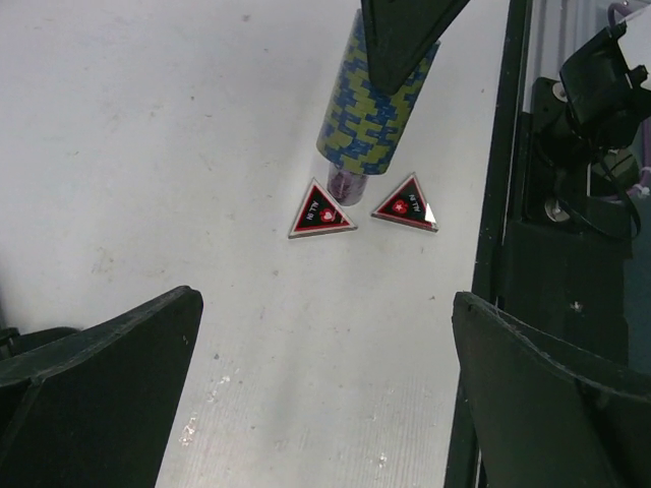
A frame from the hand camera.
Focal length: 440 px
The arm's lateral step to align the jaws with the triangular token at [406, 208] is 7.2 cm to the right.
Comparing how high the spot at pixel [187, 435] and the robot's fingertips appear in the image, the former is lower.
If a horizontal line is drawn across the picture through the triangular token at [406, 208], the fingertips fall below it.
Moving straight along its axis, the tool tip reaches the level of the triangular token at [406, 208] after 24.3 cm.
